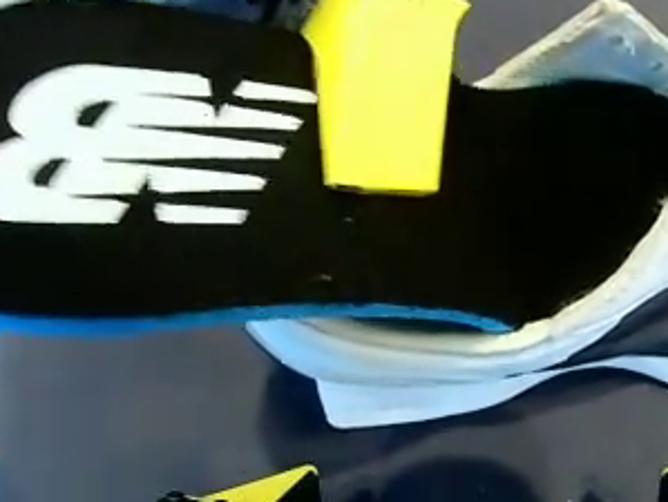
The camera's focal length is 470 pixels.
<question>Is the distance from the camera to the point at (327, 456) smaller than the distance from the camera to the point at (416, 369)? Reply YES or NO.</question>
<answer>NO</answer>
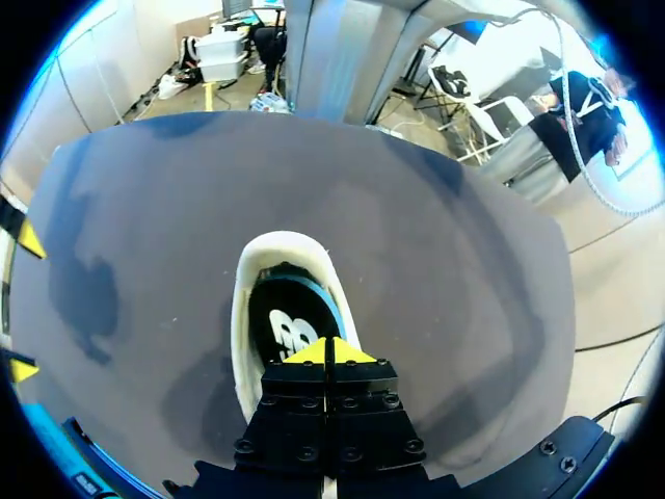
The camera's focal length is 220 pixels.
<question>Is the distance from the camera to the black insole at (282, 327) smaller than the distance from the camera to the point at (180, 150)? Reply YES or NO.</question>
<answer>YES</answer>
